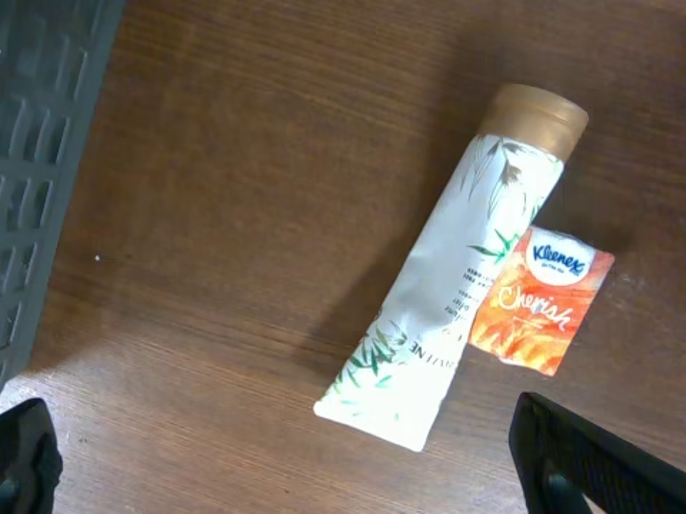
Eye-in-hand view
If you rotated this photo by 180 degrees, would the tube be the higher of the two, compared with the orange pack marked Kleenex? yes
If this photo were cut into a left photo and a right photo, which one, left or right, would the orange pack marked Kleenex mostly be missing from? left
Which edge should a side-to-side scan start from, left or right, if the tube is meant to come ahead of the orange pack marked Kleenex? left
